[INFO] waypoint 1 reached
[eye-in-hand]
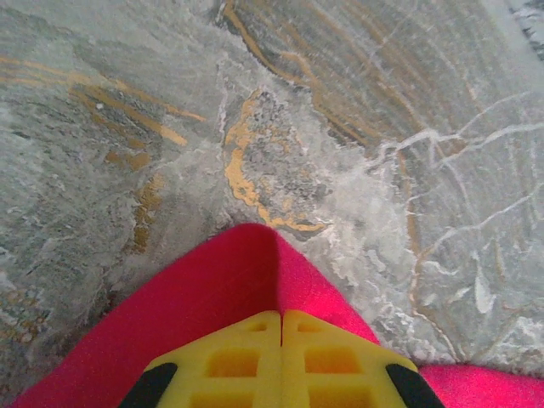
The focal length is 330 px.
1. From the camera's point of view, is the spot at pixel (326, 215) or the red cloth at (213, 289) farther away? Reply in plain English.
Farther: the spot at pixel (326, 215)
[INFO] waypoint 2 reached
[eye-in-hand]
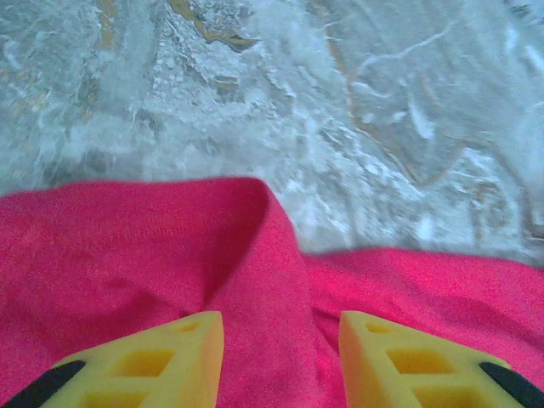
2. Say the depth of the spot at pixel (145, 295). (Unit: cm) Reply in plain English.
Depth: 13.1 centimetres.
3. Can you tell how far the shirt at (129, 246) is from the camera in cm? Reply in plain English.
It's about 12.5 centimetres away.
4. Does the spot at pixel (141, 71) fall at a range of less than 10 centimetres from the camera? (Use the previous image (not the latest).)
Yes
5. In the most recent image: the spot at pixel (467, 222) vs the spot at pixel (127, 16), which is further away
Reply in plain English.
It's the spot at pixel (467, 222).
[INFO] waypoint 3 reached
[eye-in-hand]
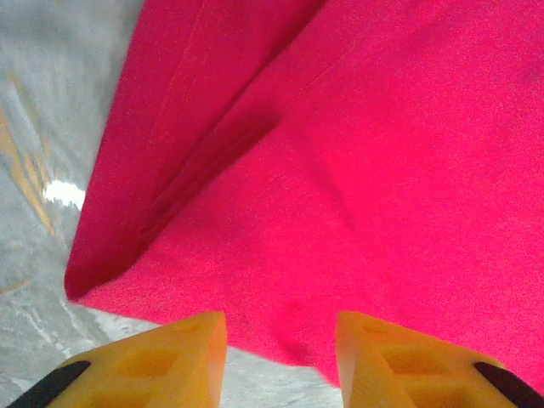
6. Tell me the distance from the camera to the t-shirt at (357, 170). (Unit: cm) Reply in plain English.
Its depth is about 13.2 centimetres.
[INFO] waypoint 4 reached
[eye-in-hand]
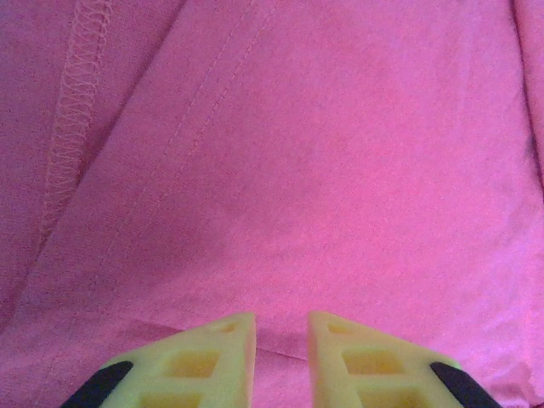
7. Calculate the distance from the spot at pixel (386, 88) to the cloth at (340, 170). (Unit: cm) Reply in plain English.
Around 3.7 centimetres.
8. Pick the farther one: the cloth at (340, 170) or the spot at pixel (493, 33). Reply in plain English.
The spot at pixel (493, 33), I'd say.
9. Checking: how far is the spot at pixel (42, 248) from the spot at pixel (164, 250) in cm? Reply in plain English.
Around 3.1 centimetres, point to point.
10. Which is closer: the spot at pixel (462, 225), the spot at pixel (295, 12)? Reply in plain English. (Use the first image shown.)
It's the spot at pixel (295, 12).
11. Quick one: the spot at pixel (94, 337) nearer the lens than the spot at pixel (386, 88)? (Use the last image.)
Yes
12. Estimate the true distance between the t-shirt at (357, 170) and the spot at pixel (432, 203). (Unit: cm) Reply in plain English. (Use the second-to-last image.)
I get 4.5 centimetres.
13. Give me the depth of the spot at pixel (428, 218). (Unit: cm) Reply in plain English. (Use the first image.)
That's 14.5 centimetres.
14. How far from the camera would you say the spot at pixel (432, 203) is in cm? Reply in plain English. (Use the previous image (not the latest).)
I'd estimate 15.1 centimetres.
